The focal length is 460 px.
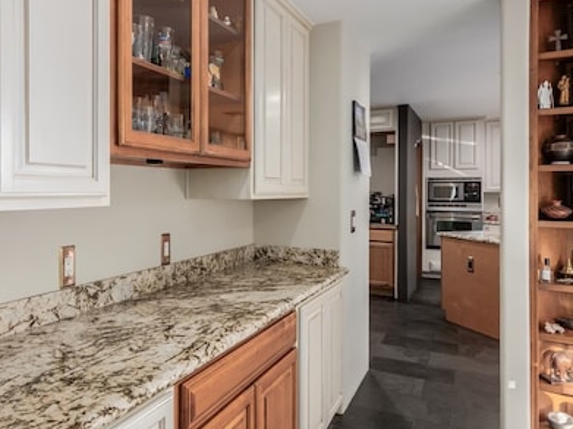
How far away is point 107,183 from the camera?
1269 mm

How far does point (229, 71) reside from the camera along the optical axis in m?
1.98

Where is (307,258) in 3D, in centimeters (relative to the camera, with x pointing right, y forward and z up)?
(11, 283, -26)

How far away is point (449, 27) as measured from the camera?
9.74 ft

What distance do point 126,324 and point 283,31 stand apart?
5.65 feet

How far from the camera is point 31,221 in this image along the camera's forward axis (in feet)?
4.46

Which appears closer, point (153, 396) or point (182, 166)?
point (153, 396)

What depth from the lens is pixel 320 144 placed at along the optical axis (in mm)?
2818

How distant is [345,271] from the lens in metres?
2.71

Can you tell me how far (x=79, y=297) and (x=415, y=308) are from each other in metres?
4.54

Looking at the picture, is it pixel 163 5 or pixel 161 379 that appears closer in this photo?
pixel 161 379

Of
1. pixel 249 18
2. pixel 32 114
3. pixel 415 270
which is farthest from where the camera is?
pixel 415 270

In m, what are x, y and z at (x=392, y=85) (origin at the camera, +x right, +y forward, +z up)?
(1.01, 4.60, 1.27)

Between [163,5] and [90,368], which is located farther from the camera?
[163,5]

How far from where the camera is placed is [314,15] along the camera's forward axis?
2653 mm

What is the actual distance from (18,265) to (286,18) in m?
1.86

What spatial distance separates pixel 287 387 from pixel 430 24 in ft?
7.46

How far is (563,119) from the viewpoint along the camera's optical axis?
2671 mm

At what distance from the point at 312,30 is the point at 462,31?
0.99 m

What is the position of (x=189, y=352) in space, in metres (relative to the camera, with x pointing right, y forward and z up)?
(-0.27, 1.26, -0.38)

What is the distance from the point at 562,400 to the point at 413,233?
3602 mm

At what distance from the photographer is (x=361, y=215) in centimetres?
329

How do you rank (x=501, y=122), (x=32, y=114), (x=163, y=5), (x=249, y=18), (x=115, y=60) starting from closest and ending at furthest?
(x=32, y=114) < (x=115, y=60) < (x=163, y=5) < (x=249, y=18) < (x=501, y=122)
